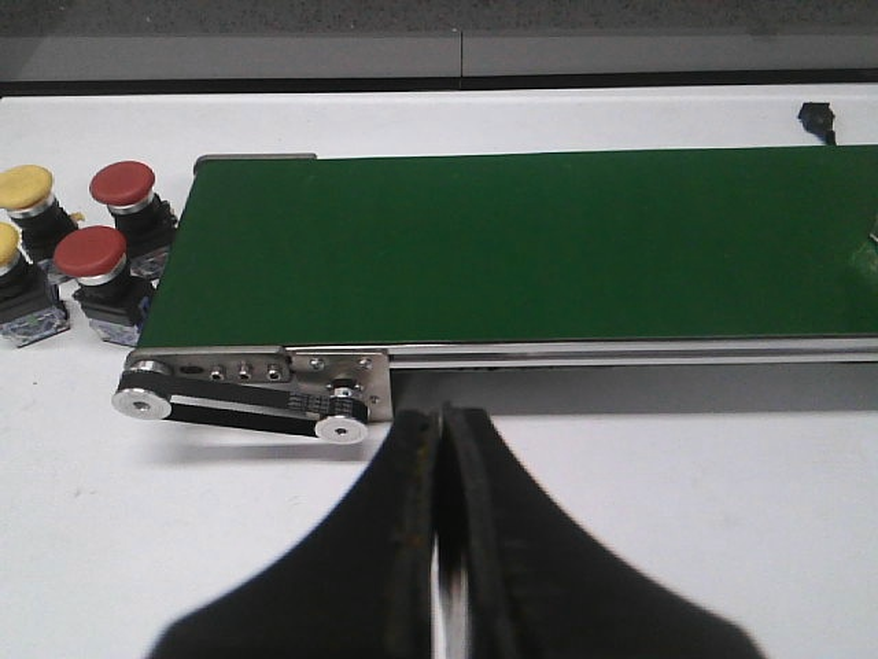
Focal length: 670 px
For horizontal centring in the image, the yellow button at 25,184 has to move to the right.
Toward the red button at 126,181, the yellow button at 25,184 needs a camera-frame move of 2.4 inches right, 0.1 inches up and 0.0 inches forward.
